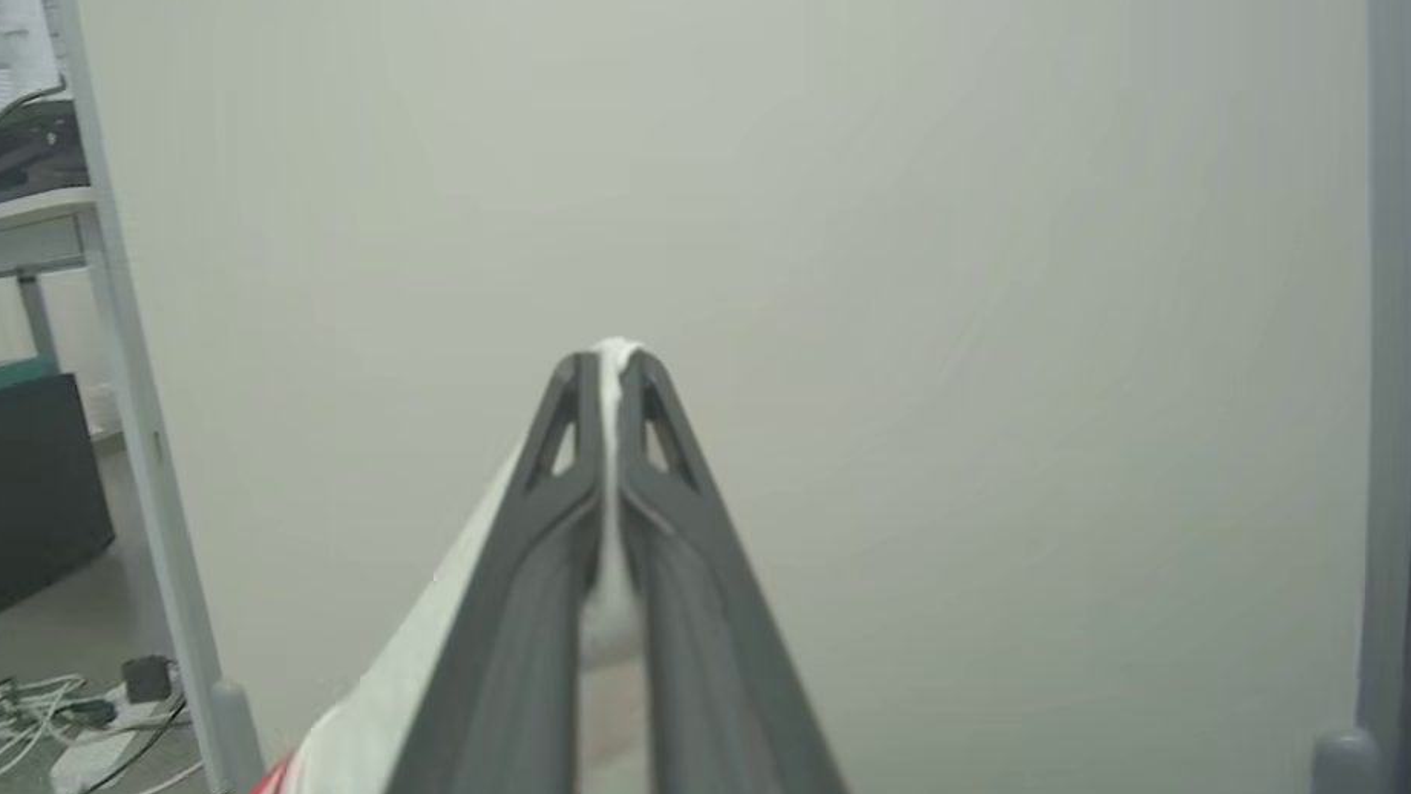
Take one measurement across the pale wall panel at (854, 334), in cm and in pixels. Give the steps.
Physical size ≈ 95.1 cm
Endpoints: (147, 334), (1367, 334)
Size in pixels = 1367 − 147 = 1220 px
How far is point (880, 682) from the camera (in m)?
0.580
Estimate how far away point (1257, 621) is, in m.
0.506
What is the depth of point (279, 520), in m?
0.702
